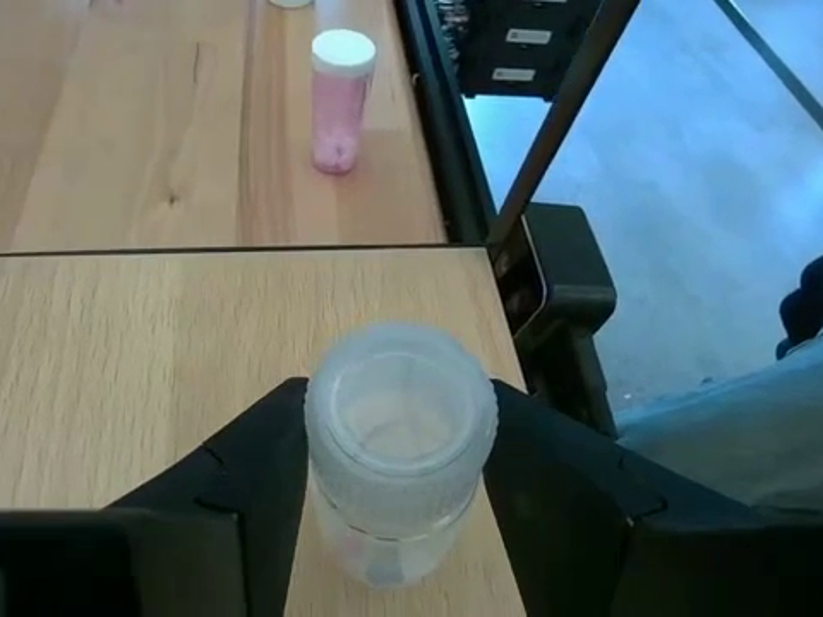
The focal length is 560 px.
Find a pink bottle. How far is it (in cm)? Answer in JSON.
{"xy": [345, 50], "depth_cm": 23.2}
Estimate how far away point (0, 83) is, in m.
0.29
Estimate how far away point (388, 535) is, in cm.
9.8
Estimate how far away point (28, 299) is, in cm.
16.9
